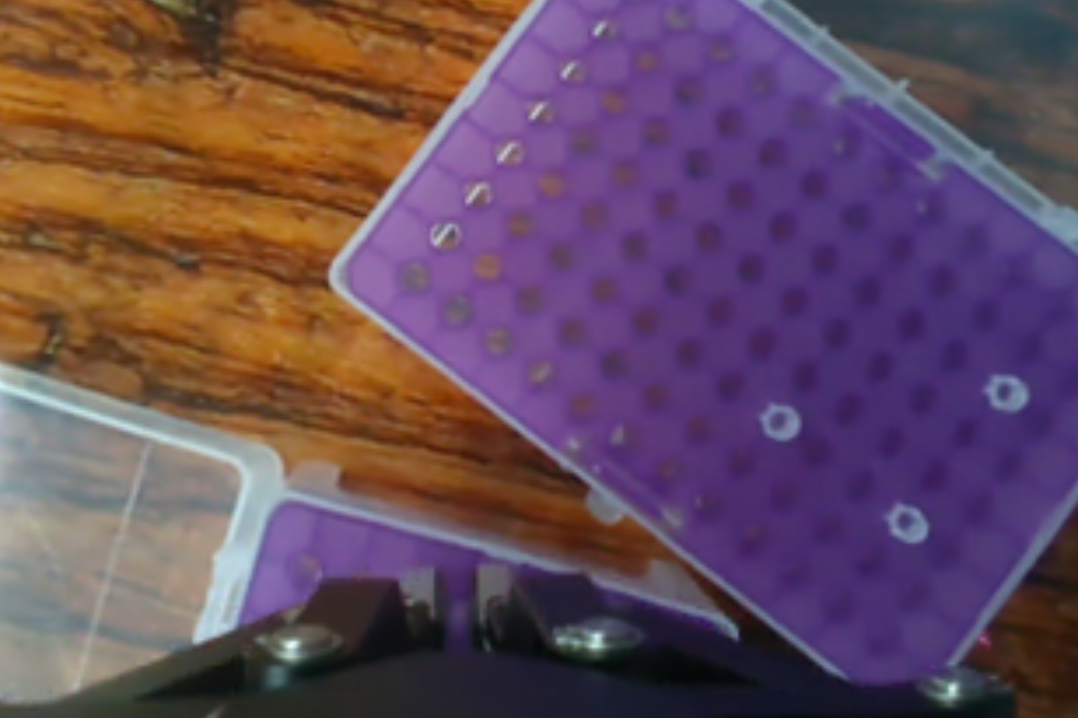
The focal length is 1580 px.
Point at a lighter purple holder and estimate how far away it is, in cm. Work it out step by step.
Location: (796, 337)
Edge pixels: (464, 95), (1053, 530)
Span in pixels = √((1053 − 464)² + (530 − 95)²) = 732 px
Physical span ≈ 12.2 cm
Distance = focal length × physical span ÷ span in pixels = 1580 × 12.2 ÷ 732 = 26.3 cm
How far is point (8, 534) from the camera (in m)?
0.302
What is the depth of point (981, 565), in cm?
26.3
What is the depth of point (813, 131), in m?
0.267
